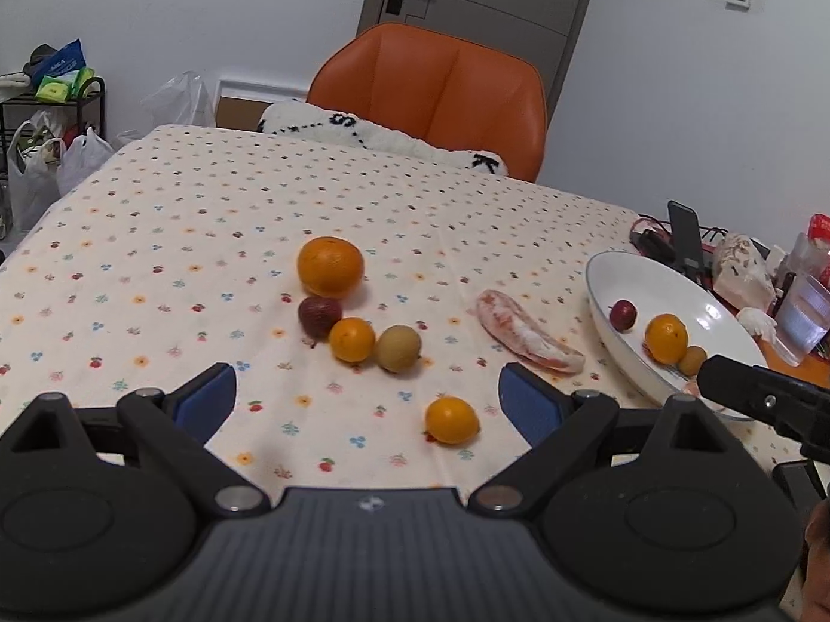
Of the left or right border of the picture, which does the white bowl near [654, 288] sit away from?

left

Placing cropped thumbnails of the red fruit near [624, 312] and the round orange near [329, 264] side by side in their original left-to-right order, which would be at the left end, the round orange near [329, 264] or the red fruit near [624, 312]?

the round orange

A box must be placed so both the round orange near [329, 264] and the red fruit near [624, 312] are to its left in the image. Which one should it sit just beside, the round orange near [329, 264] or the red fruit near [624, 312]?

the red fruit

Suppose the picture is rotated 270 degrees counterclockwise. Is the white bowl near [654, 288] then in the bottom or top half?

bottom

